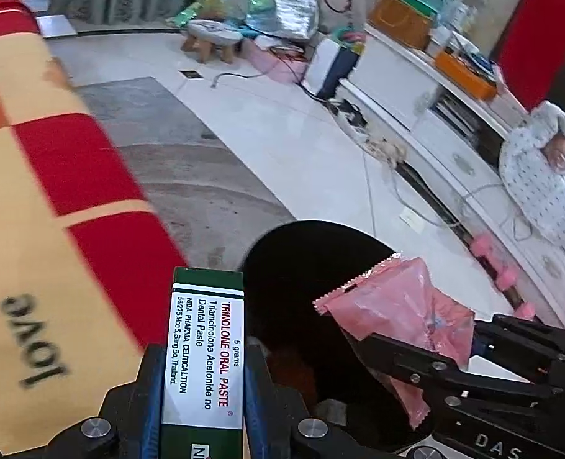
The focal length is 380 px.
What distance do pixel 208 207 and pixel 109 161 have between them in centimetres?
80.6

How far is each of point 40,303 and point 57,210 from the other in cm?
7.5

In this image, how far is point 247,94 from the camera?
1.73 m

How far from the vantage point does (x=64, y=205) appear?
9.21 inches

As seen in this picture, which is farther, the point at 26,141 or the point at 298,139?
the point at 298,139

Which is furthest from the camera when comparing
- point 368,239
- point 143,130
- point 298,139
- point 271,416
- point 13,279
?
point 298,139

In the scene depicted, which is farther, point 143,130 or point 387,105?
point 387,105

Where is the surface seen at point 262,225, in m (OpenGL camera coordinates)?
(-0.058, 0.011, -1.110)

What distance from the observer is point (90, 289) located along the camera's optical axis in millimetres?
201

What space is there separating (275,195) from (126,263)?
103.0 centimetres

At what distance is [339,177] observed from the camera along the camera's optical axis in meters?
1.48

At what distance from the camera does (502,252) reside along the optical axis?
140.9 cm

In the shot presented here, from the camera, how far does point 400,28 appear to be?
146.1 cm

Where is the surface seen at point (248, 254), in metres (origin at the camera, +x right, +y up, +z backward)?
(-0.025, -0.018, -0.283)

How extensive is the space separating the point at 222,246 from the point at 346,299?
32.82 inches

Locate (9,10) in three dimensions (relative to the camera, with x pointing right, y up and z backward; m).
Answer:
(-0.443, 0.405, -0.461)

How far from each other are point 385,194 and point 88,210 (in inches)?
55.37

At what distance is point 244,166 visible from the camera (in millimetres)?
1306

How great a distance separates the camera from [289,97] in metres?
1.85

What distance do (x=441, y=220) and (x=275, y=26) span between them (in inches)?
50.33

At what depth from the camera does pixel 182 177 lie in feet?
3.75

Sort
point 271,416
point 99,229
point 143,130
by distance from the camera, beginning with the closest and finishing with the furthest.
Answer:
1. point 271,416
2. point 99,229
3. point 143,130

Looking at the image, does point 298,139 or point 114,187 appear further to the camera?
point 298,139
